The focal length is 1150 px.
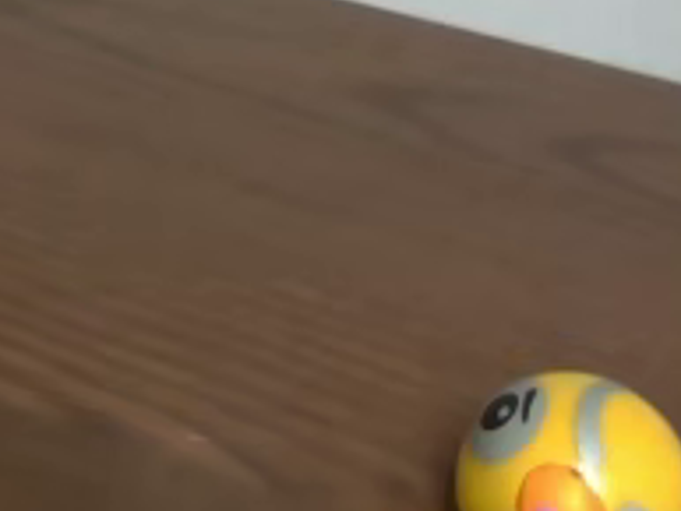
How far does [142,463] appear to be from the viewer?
1.082 ft

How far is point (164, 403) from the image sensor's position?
13.81 inches

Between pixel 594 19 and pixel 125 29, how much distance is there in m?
0.238

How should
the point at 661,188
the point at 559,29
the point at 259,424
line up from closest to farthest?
the point at 259,424
the point at 661,188
the point at 559,29

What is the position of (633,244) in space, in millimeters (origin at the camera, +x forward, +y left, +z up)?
(485, -112, 6)

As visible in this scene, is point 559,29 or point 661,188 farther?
point 559,29

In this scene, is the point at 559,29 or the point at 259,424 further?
the point at 559,29

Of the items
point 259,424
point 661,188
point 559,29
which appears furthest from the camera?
point 559,29

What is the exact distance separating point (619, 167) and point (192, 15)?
0.210 metres

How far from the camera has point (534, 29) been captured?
611 millimetres

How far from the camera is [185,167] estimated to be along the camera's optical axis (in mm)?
454

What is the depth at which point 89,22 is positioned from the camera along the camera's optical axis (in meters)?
0.535

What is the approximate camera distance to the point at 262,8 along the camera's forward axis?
586mm

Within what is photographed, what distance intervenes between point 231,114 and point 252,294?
0.120 m

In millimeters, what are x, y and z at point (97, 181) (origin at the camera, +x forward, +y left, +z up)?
(433, 94, 28)

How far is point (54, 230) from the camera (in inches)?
15.87

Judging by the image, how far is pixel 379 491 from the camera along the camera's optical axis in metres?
0.346

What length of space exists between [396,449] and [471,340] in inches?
2.55

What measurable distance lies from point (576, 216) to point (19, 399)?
0.825ft

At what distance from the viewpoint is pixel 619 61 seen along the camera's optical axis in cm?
61.5

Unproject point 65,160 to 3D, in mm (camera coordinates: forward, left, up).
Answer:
(439, 108, 37)

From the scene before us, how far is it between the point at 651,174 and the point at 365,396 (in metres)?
0.220
